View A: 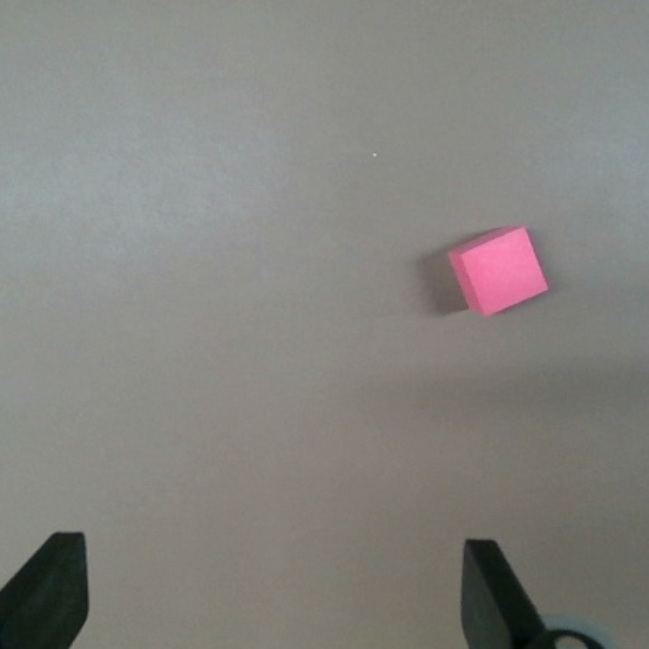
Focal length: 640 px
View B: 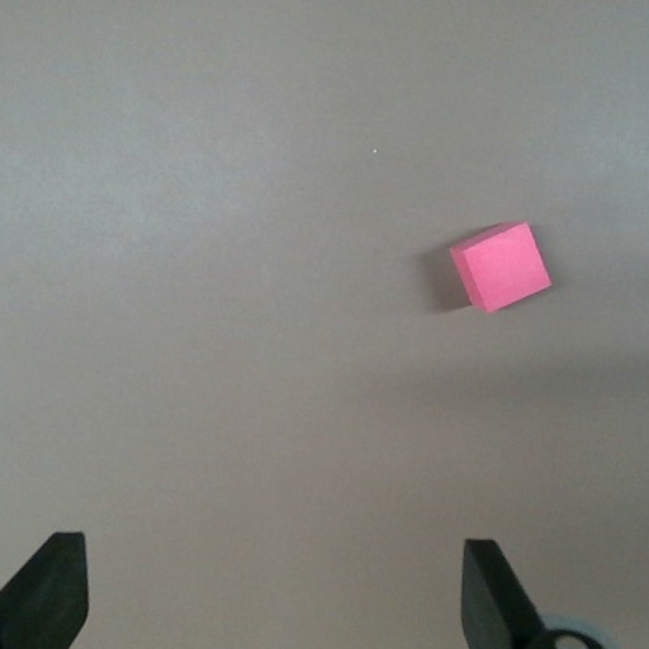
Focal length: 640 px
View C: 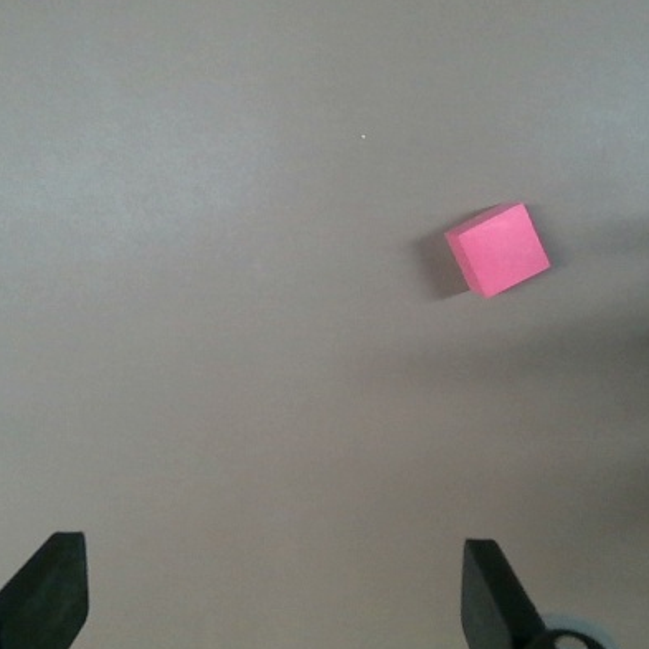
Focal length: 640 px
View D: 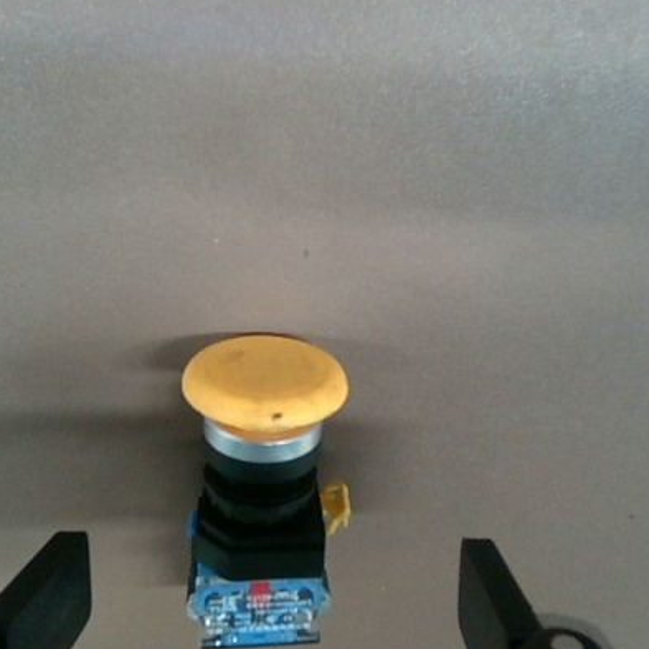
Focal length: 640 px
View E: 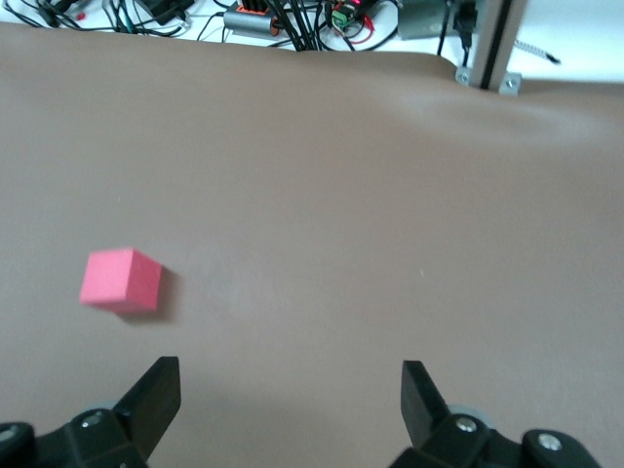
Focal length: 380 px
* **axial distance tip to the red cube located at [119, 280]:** 25.0 centimetres
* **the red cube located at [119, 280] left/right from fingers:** 20.6 centimetres to the left
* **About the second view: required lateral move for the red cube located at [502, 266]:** right
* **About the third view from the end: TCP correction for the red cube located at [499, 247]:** 16.1 centimetres to the right, 10.0 centimetres up
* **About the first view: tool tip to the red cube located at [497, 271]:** 43.2 centimetres
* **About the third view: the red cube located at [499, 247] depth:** 52.7 centimetres
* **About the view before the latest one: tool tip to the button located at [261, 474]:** 3.6 centimetres
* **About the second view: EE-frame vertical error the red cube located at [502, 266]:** 8.4 centimetres up
